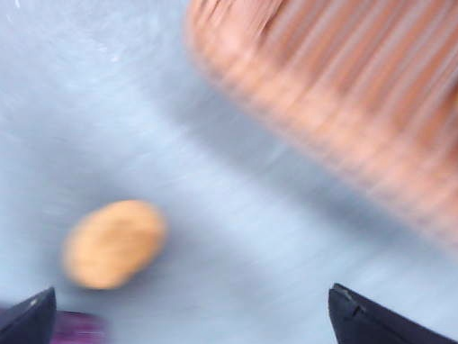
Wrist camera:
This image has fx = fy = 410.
**Hey, is the eggplant at pixel (73, 335) within 0.1 meters of your fingertips right now? Return a boolean.**
false

**For alignment with the potato at pixel (115, 243), what lateral step should the arm take? Tell me briefly.**
0.07 meters to the left or so.

